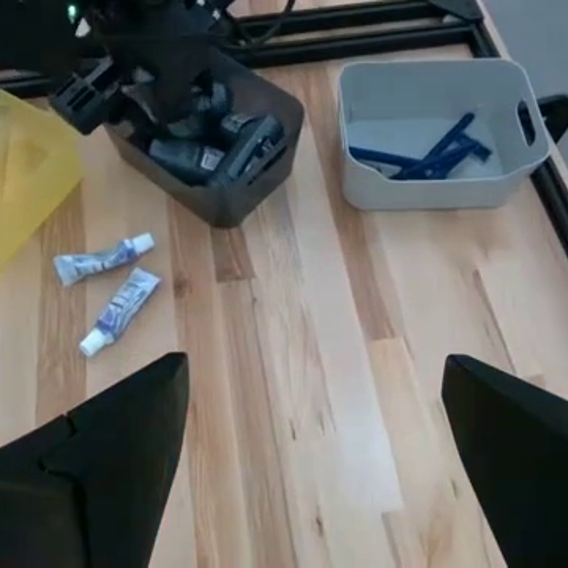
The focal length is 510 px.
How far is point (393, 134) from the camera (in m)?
0.593
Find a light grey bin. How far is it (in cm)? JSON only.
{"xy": [406, 100], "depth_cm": 57.4}
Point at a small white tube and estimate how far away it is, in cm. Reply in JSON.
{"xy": [139, 284], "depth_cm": 50.0}
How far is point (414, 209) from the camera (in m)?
0.546
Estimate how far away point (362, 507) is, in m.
0.427
